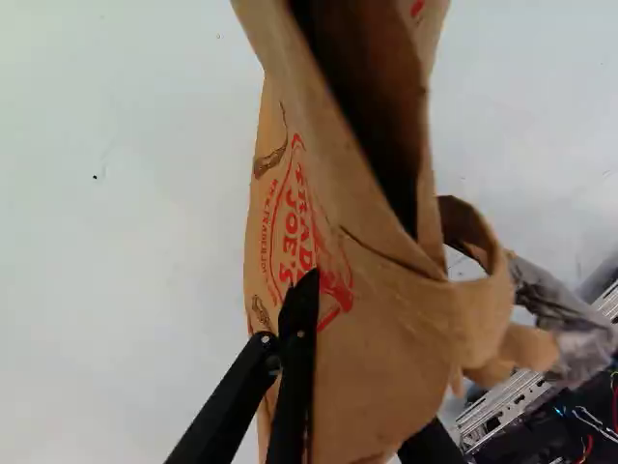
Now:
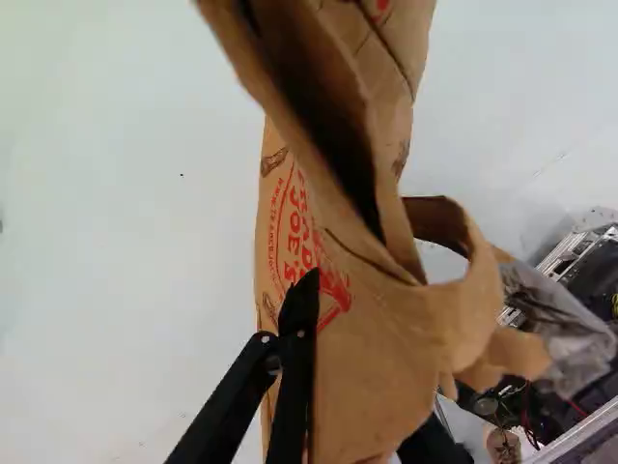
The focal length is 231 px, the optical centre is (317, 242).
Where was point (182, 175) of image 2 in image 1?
[97, 178]
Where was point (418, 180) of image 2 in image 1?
[446, 183]
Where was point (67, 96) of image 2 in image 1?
out of view
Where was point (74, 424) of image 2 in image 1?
out of view
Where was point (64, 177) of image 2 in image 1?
out of view
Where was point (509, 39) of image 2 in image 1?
out of view
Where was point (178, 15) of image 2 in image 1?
out of view
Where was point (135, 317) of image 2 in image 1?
[66, 364]
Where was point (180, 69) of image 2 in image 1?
[81, 15]
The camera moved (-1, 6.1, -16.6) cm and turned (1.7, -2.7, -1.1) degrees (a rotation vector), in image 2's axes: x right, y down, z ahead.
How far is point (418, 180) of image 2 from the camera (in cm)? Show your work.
Match in image 1: (446, 183)
Lens distortion: small
With the camera's turn undone = (446, 183) rotated by (-1.7, 2.7, 1.1) degrees = (461, 191)
Parallax in x = 461 − 418 = 43 px
Pixels from centre = 461 − 317 = 144 px
Depth = (focal length × move right − pixels from centre × move ahead) / parallax = (231 × (-1) − 144 × (-16.6)) / 43 = (-231 − (-2390.4)) / 43 = 2159.4 / 43 = 50.2 cm
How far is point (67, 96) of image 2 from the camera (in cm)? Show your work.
Match in image 1: out of view, so can't triangulate
Estimated depth ≈ 51.0 cm
